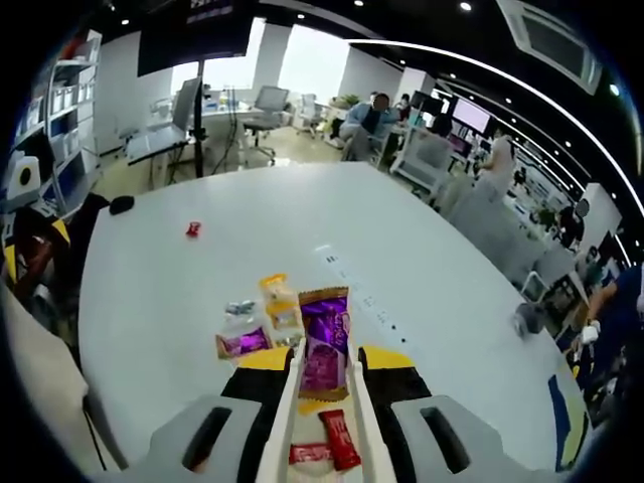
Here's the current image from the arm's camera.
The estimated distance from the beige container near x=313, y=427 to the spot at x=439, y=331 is 32 cm.
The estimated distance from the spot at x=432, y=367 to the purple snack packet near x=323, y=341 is 33 cm.
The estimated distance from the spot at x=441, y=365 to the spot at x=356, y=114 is 261 cm.
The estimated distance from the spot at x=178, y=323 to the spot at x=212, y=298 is 8 cm.
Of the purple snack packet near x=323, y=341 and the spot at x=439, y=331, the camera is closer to the purple snack packet near x=323, y=341.
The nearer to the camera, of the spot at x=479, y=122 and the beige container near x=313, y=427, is the beige container near x=313, y=427.
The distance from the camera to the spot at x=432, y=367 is 32 cm.
